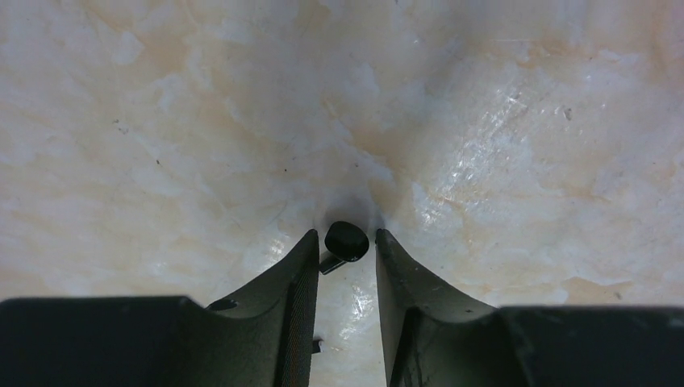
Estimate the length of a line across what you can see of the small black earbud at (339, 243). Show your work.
Physical span ≈ 1.6 cm
Endpoints: (331, 225), (347, 262)
Apparent span = √((347 − 331)² + (262 − 225)²) = 40 px
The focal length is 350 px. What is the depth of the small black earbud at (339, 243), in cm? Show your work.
Distance = focal length × physical span / apparent span = 350 × 1.6 / 40 = 14.0 cm
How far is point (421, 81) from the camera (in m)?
0.117
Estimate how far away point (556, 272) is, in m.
0.158
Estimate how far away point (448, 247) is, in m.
0.152
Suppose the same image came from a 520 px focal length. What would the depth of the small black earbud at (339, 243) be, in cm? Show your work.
Distance = focal length × physical span / apparent span = 520 × 1.6 / 40 = 20.8 cm
